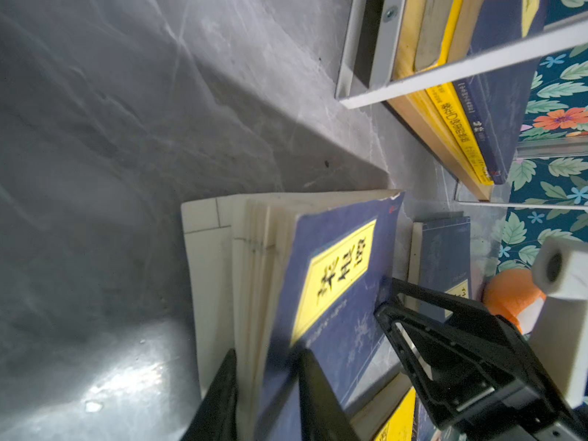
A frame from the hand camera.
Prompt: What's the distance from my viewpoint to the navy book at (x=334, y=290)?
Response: 11 cm

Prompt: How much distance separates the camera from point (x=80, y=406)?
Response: 8 cm

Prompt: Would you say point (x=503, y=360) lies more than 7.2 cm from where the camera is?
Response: Yes

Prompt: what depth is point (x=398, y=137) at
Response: 23 cm

